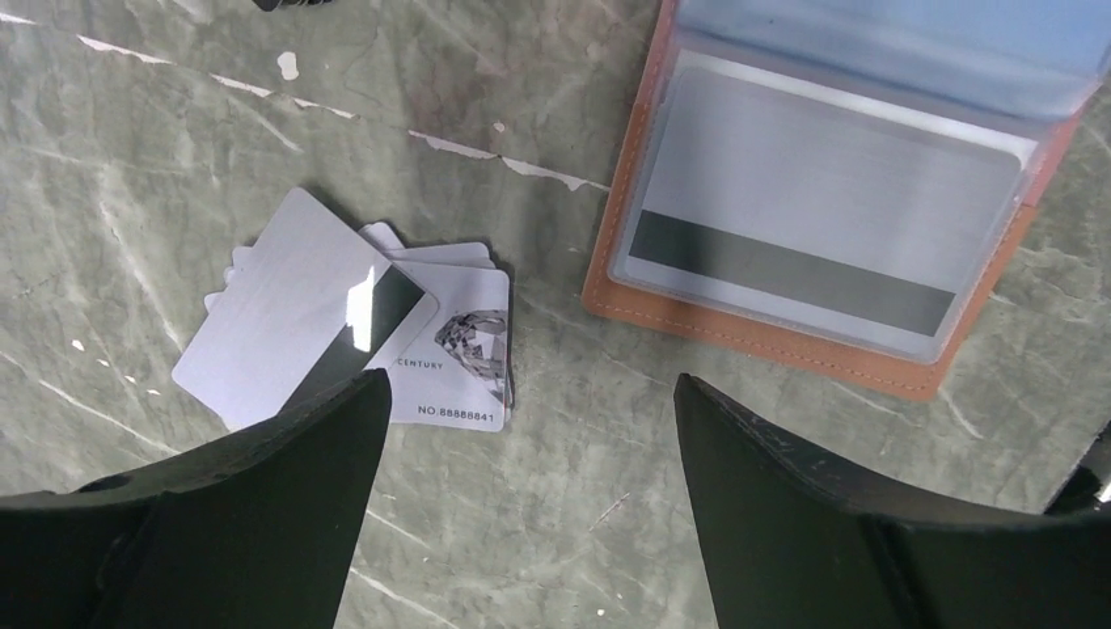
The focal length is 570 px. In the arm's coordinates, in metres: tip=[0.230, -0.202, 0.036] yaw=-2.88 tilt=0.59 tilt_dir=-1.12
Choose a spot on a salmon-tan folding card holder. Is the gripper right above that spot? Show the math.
Salmon-tan folding card holder: at (823, 199)
Going straight down, the gripper lands at: (546, 346)
Error right in the image ≈ 0.072 m
Error up in the image ≈ 0.048 m
Image right, in the arm's axes = (cos(yaw), sin(yaw)) = (cos(-2.88), sin(-2.88)) = (-0.966, -0.259)
Image up, in the arm's axes = (-sin(yaw), cos(yaw)) = (0.259, -0.966)
Move = error right × image right + error up × image up = 0.072 × (-0.966, -0.259) + 0.048 × (0.259, -0.966) = (-0.057, -0.065) m
Target = tip + move = (0.230, -0.202) + (-0.057, -0.065) = (0.173, -0.267) m
Length of the move = √((-0.057)² + (-0.065)²) = 0.086 m
Lined up (within 0.02 m)? 0.086 ≥ 0.02, so no
